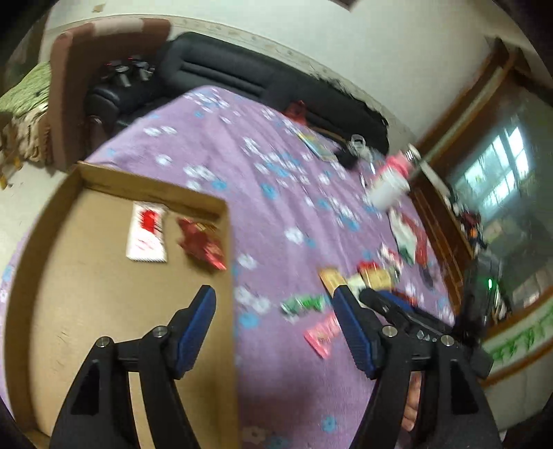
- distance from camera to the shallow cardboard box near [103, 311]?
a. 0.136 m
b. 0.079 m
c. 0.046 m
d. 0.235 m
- a.
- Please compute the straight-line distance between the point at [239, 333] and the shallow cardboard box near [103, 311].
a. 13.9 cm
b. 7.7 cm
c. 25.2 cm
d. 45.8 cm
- a.
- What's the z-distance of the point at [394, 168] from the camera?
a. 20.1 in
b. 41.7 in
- a.
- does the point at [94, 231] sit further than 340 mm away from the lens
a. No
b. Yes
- a.
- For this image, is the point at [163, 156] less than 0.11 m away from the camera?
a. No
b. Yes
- a.
